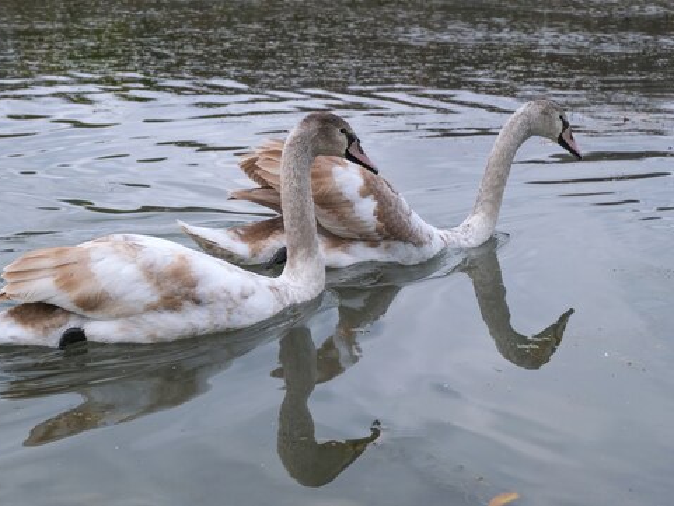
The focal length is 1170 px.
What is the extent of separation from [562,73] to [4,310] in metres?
12.5

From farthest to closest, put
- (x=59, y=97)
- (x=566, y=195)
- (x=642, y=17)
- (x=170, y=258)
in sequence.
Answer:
(x=642, y=17) → (x=59, y=97) → (x=566, y=195) → (x=170, y=258)

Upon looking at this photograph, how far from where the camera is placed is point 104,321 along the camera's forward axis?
6677mm

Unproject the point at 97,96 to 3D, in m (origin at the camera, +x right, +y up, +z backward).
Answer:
(-3.18, 2.08, -15.44)

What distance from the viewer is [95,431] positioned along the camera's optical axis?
5.53 m

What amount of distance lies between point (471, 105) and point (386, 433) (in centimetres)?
1024

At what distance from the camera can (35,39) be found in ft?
66.5

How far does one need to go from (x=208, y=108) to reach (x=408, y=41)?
7290 millimetres

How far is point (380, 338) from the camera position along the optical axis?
7096 millimetres

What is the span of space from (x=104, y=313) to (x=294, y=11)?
64.2 ft

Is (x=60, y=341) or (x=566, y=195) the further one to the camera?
(x=566, y=195)

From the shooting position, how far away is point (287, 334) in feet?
23.6

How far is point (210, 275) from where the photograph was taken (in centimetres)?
694

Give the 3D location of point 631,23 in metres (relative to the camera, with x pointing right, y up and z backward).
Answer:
(6.13, 4.79, -24.57)

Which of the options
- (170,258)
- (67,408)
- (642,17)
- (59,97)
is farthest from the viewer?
(642,17)

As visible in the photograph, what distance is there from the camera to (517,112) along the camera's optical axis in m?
9.83

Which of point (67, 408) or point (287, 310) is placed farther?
point (287, 310)

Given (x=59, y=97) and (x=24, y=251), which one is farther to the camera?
(x=59, y=97)

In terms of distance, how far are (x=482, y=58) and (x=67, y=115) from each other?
784 cm

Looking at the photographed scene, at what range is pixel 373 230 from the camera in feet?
28.9

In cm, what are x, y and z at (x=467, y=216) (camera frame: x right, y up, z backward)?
(117, 33, -1053)

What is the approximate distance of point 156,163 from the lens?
11697 mm

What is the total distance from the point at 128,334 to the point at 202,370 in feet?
1.78
